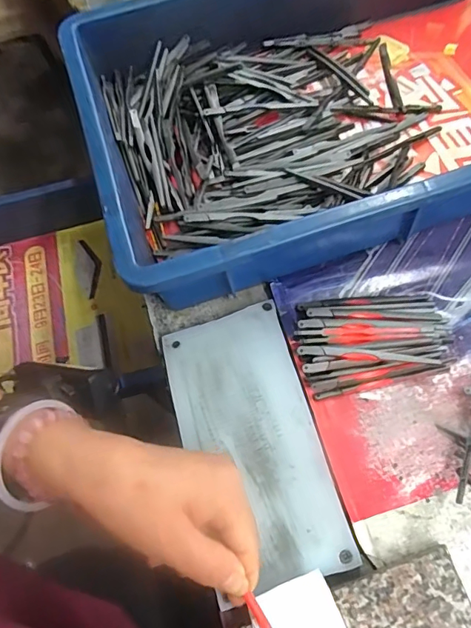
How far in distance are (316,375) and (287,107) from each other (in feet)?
0.836

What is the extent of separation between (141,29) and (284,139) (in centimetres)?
16.2

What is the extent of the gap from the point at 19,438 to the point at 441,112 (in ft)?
1.435

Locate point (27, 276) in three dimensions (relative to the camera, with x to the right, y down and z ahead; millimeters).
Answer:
(-264, -42, 648)

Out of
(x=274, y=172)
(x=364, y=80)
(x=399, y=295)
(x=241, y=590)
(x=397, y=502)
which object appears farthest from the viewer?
(x=364, y=80)

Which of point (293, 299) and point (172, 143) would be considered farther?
point (172, 143)

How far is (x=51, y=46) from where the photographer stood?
1.452 metres

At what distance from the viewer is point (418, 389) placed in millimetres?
330

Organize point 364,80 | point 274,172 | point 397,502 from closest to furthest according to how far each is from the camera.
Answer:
point 397,502 < point 274,172 < point 364,80

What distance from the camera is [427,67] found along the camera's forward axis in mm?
466

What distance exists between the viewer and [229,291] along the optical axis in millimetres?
388

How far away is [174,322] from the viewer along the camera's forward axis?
38.6 centimetres

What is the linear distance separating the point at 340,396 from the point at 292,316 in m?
0.073

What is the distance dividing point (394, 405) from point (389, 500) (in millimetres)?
66

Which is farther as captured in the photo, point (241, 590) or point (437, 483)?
point (437, 483)

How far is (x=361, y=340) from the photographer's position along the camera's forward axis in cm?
34.1

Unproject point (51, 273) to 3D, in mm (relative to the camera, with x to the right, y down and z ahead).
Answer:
(-232, -46, 644)

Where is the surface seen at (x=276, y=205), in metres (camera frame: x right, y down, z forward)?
(0.038, -0.088, 0.404)

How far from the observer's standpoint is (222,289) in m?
0.388

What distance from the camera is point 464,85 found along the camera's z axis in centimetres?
45.3

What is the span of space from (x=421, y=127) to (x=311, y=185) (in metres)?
0.125

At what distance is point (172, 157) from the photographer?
440 millimetres

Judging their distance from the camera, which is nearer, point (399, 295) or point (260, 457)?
point (260, 457)
